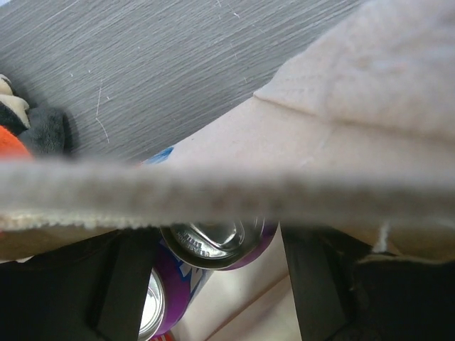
<question>How far off are the gripper fingertips from the purple can @ (213, 246)?</question>
<answer>2.6 centimetres</answer>
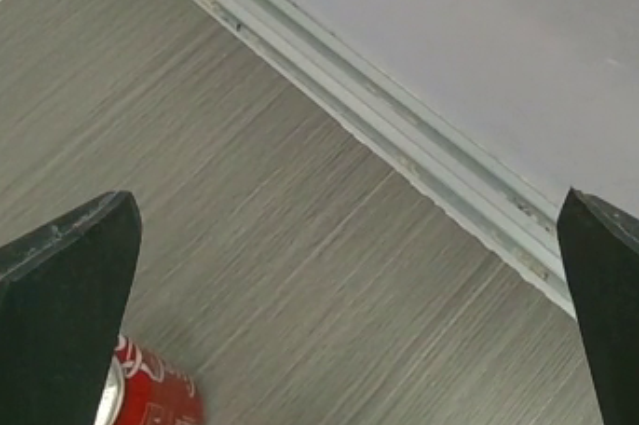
<question>How far off are the gripper fingertips from the red can @ (144, 412)?</question>
<answer>22.0 centimetres</answer>
